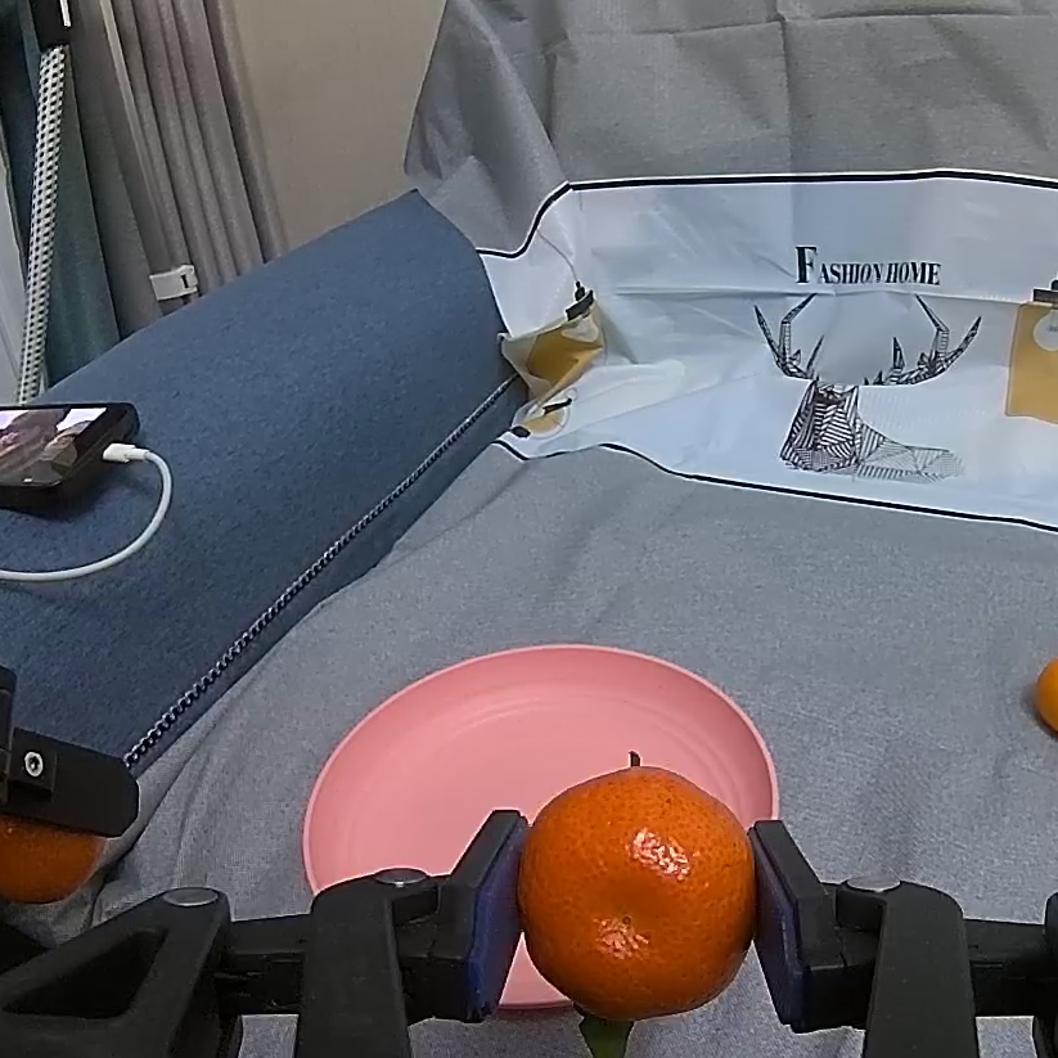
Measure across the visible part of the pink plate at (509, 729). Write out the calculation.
Actual size ≈ 19.1 cm
Edge pixels: (314, 787), (748, 719)
Size in pixels = √((748 − 314)² + (787 − 719)²) = 439 px
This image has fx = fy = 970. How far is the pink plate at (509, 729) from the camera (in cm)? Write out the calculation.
Distance from the camera = focal length × actual size ÷ size in pixels = 970 × 19.1 ÷ 439 = 42.2 cm
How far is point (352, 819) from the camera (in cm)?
39.6
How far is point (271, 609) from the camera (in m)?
0.494
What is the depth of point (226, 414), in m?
0.467
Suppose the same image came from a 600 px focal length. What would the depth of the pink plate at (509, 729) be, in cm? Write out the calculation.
Distance from the camera = focal length × actual size ÷ size in pixels = 600 × 19.1 ÷ 439 = 26.1 cm
